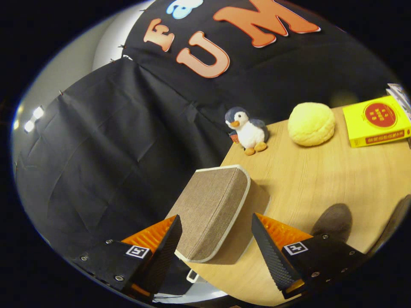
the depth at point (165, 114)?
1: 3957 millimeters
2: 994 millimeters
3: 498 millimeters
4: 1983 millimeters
2
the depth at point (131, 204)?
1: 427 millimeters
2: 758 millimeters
2
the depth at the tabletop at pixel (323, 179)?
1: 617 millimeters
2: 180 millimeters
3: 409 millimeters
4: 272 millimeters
4
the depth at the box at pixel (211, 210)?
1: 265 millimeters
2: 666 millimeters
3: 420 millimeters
1
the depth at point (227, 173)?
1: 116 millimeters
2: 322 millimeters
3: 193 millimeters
2
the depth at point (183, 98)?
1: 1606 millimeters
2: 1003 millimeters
2
